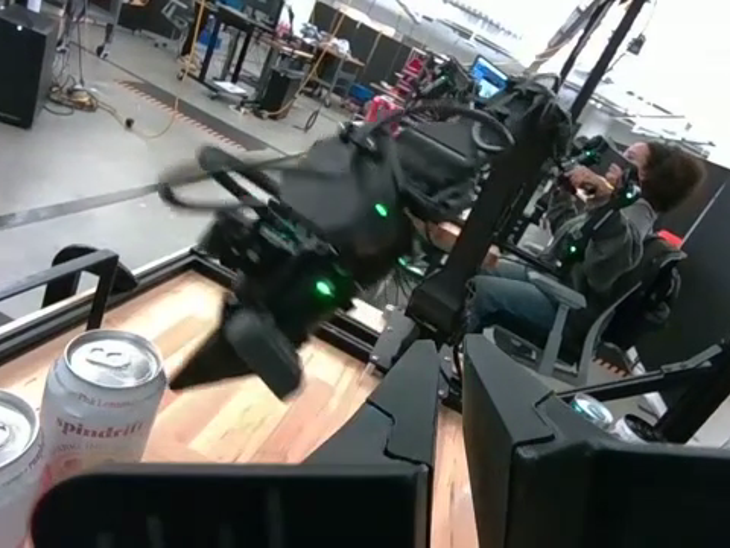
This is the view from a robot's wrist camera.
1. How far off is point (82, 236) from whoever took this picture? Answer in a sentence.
Point (82, 236) sits 2.35 m from the camera.
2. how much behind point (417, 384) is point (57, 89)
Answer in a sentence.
Along the optical axis, point (57, 89) is offset behind point (417, 384) by 3.60 m.
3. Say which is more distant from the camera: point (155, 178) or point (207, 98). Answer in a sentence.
For point (155, 178) versus point (207, 98), the deeper object is point (207, 98).
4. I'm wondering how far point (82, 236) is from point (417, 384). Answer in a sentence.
The estimated distance from point (82, 236) to point (417, 384) is 2.63 m.
